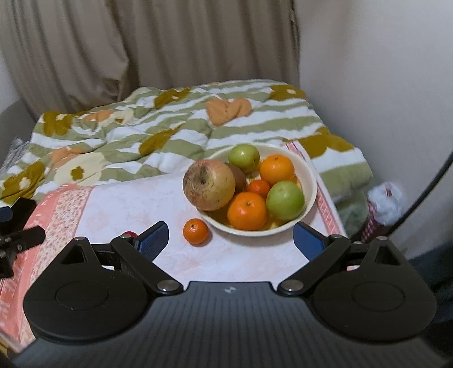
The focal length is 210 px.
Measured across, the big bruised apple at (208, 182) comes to 2.8 in.
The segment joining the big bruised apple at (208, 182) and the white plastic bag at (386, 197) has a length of 26.6 in.
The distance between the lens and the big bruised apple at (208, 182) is 10.7 in.
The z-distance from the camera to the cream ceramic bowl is 13.2 in.
